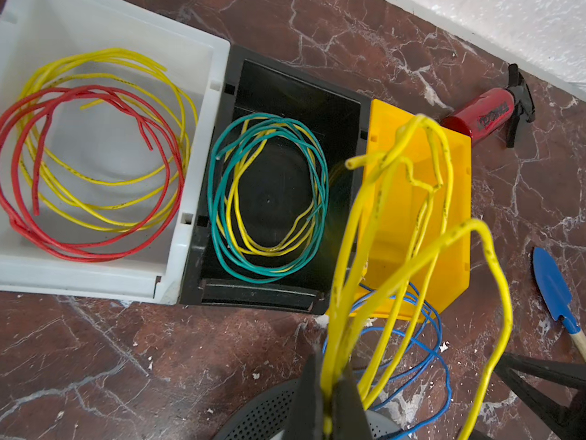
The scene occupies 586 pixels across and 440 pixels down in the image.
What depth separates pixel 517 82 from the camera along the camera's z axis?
392 millimetres

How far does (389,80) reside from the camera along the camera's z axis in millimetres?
363

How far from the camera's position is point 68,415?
253 millimetres

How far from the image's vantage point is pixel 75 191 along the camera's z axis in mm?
252

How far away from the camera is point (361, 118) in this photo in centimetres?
25.5

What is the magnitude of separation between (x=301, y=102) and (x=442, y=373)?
0.32 meters

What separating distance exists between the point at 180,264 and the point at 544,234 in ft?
1.64

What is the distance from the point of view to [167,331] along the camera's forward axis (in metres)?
0.27

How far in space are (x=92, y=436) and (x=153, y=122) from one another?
8.71 inches

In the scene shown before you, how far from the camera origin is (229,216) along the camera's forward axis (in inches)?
8.64

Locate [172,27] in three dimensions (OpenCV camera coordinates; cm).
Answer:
(-8.1, -12.4, 21.5)

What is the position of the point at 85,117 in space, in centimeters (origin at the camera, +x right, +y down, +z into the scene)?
(-16.1, -7.7, 26.0)

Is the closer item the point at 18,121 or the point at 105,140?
the point at 18,121

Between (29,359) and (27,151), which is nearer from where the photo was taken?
(27,151)

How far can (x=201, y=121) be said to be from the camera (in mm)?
216

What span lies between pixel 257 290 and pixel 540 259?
1.368 ft

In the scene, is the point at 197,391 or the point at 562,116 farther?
the point at 562,116
